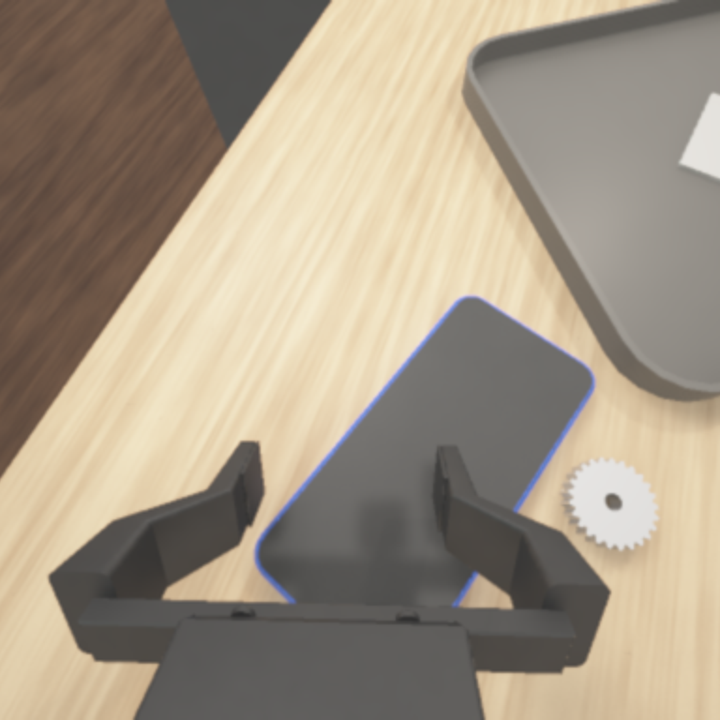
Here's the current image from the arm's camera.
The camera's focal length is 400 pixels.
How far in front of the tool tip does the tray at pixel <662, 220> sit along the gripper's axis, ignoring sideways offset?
The tray: 10 cm.

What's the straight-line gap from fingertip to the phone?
2 cm, roughly.

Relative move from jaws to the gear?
Move 10 cm right, 2 cm down and 0 cm forward.

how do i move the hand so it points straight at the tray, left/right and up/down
Go 16 cm right and 8 cm up.

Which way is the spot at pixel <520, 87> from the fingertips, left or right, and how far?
10 cm right, approximately.

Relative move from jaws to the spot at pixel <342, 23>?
You'd move 2 cm left, 20 cm up and 23 cm forward.

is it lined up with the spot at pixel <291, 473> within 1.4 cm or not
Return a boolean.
false

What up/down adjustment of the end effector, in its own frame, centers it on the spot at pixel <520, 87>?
Jog 15 cm up.

